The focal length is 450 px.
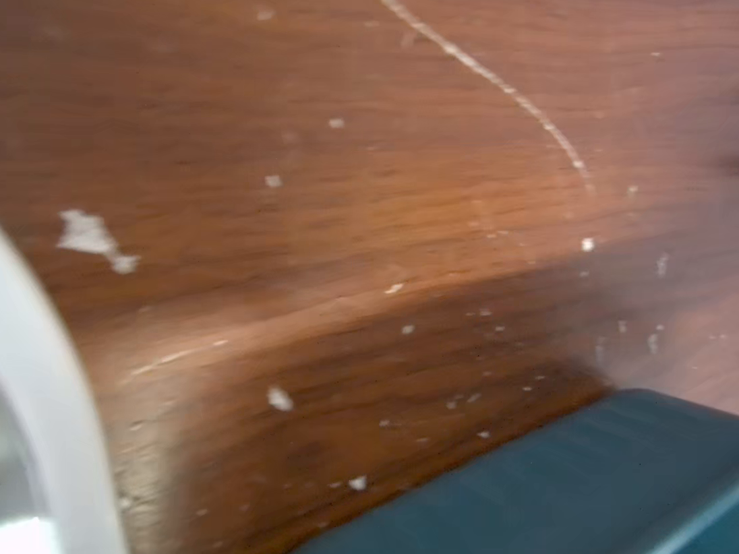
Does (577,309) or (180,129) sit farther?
(577,309)

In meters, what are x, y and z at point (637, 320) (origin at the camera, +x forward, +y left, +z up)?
(0.233, -0.124, -0.020)

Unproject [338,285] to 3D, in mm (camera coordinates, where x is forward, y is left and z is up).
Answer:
(131, 10, -3)

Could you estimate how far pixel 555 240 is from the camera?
182 mm

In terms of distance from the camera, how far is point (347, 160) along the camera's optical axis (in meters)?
0.125

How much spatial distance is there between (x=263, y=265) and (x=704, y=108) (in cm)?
20.8

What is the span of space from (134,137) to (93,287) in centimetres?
3.2

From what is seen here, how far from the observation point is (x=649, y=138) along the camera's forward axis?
0.661ft

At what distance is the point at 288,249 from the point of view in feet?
0.391

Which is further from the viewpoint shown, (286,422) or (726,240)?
(726,240)

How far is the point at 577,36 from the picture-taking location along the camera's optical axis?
0.166 meters

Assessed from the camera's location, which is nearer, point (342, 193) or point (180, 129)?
point (180, 129)

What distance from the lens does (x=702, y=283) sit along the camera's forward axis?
10.35 inches

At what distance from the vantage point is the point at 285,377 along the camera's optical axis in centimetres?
12.6

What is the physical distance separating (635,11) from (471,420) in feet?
0.487

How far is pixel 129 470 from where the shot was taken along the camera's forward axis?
0.103 metres

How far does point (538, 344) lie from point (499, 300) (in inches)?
1.22
